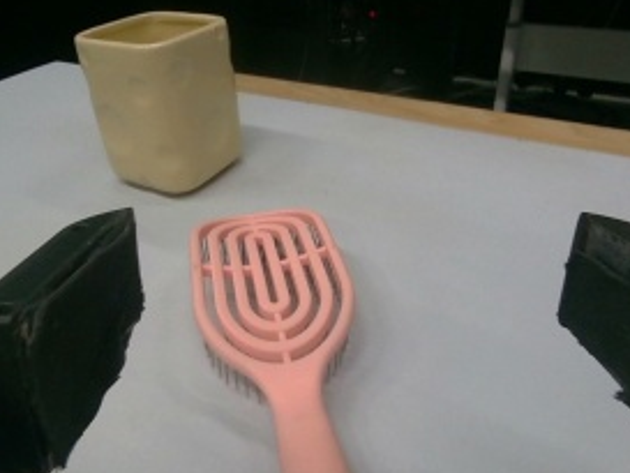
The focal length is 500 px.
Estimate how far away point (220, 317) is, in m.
0.216
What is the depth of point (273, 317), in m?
0.221
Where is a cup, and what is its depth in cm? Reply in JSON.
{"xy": [155, 63], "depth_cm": 30.5}
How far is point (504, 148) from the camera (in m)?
0.396
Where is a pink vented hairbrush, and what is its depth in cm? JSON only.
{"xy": [273, 294], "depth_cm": 23.2}
